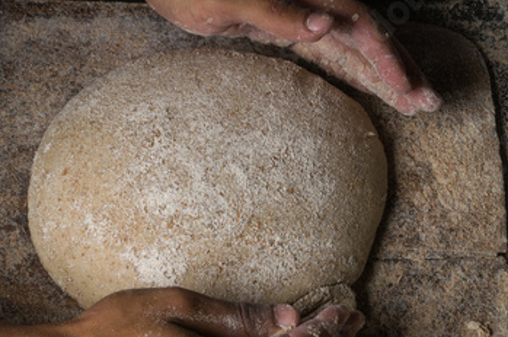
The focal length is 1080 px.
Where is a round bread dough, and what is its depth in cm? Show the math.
Location: (208, 180)
Edge pixels: (31, 189), (386, 172)
Apparent size = sqrt((386 - 31)^2 + (189 - 172)^2) = 355 px
Real size ≈ 19.0 cm
Depth = focal length * real size / apparent size = 1080 * 19.0 / 355 = 57.8 cm
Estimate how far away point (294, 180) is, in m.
0.575
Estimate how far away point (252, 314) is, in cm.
52.3
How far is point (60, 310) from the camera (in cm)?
60.1
